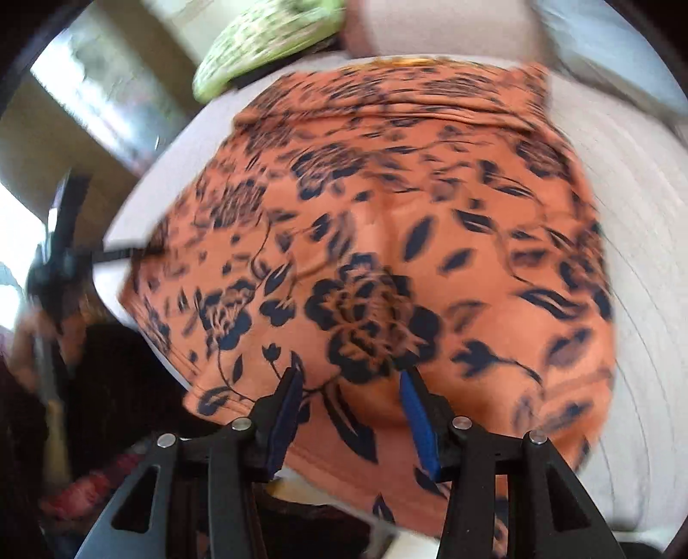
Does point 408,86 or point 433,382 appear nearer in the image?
point 433,382

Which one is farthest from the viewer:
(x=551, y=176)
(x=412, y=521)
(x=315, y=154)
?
(x=315, y=154)

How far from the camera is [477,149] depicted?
18.2 centimetres

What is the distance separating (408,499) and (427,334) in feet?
0.30

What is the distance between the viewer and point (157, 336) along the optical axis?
0.21 meters

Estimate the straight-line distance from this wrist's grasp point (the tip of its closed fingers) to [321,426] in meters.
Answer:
0.04

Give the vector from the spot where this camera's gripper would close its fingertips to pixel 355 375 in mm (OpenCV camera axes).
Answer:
(3, 4, 11)

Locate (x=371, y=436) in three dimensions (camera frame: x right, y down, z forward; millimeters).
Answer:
(13, 72, 127)

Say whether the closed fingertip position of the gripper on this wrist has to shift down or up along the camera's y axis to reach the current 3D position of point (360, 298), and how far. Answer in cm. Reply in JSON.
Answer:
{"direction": "up", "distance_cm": 3.8}

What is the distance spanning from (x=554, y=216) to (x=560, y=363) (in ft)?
0.34

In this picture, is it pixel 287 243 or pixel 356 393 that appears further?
pixel 287 243

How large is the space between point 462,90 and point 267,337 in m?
0.33

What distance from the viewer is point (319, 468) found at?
129mm

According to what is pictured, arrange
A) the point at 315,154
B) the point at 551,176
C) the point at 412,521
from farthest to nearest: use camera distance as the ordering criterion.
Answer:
the point at 315,154, the point at 551,176, the point at 412,521

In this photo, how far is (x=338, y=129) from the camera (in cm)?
25.5

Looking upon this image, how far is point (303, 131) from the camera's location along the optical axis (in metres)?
0.27

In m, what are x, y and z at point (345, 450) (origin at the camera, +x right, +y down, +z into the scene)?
(-0.001, 0.081, 0.129)

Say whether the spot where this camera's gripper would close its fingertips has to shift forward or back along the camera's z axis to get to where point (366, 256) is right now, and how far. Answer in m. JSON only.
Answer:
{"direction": "forward", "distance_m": 0.030}

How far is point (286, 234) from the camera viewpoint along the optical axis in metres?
0.20

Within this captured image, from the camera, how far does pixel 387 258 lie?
15.7 cm

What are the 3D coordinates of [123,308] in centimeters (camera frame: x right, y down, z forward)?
(-31.2, 1.0, 27.1)

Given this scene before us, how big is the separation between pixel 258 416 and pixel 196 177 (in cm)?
39.7

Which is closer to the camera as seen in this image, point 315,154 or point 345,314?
point 345,314

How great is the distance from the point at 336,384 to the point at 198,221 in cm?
25.0

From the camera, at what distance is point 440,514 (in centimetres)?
9.8

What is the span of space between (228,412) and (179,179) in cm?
41.6

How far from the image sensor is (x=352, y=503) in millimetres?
117
